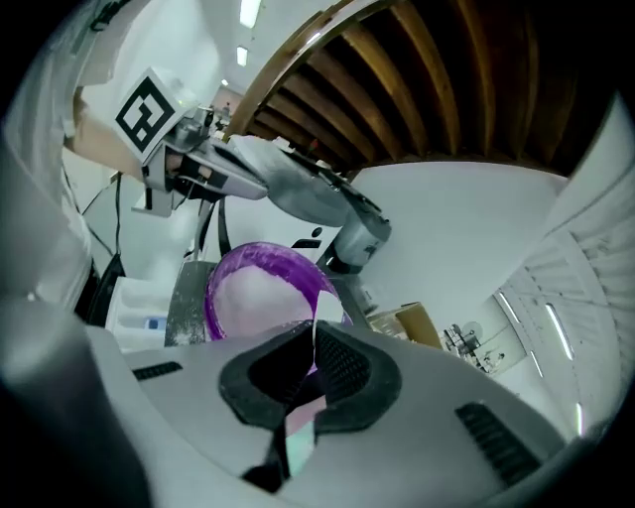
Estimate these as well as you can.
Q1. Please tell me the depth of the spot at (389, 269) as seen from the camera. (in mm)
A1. Approximately 1349 mm.

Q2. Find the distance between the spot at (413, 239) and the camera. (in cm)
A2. Approximately 119.5 cm.

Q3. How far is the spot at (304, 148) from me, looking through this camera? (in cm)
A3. Approximately 153.5 cm.

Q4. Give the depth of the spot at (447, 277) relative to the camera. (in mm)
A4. Approximately 977 mm.

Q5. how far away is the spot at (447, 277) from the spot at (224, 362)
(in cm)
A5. Approximately 145.1 cm.

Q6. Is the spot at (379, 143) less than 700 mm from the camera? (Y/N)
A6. N.

